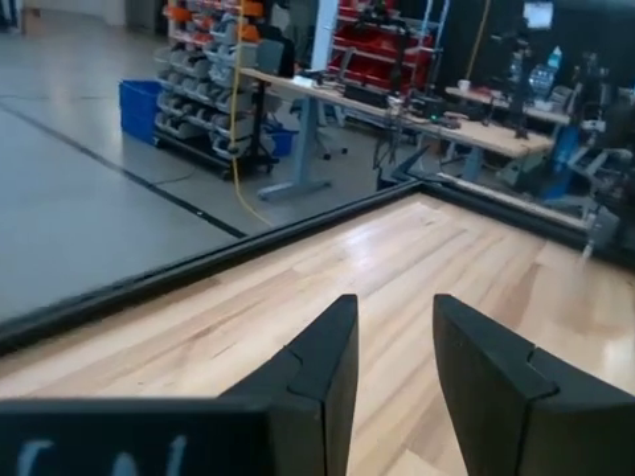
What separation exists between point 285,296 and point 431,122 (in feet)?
6.333

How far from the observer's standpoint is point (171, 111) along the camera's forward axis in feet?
11.969

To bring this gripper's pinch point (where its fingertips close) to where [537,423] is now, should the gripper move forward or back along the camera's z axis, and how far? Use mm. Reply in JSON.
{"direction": "back", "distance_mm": 55}

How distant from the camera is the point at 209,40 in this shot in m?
3.221

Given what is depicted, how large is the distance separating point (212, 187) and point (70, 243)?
44.65 inches

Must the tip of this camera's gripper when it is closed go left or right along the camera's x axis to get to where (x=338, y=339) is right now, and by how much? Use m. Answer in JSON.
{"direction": "left", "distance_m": 0.017}

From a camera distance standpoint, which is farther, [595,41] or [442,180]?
[595,41]

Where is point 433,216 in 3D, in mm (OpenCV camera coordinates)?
(197, -37, 710)

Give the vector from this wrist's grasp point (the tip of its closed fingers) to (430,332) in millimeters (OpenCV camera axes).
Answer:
(91, 73, 305)

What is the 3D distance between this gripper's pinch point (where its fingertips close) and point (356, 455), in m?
0.212

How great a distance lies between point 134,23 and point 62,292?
6029 mm

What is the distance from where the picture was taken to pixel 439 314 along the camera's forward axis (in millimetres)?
93

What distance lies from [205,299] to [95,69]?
20.265 feet

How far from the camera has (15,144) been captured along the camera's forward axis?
11.002 ft

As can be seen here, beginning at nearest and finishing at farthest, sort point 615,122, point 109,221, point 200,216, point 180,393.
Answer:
point 180,393 → point 615,122 → point 109,221 → point 200,216

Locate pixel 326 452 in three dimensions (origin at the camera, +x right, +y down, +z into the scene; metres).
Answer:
(0.001, 0.032, 0.063)

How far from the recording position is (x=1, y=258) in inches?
80.68

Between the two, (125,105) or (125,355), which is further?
(125,105)

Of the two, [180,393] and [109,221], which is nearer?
[180,393]

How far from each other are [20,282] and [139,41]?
583.6 centimetres

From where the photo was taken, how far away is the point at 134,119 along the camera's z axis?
3968 millimetres

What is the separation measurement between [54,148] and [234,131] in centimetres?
138.0

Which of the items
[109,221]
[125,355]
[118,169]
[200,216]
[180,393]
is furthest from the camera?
[118,169]

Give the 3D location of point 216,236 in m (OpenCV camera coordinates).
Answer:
(-0.569, -0.011, 2.513)

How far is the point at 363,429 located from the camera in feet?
0.982

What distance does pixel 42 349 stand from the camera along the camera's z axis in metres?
0.336

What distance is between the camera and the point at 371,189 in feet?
11.656
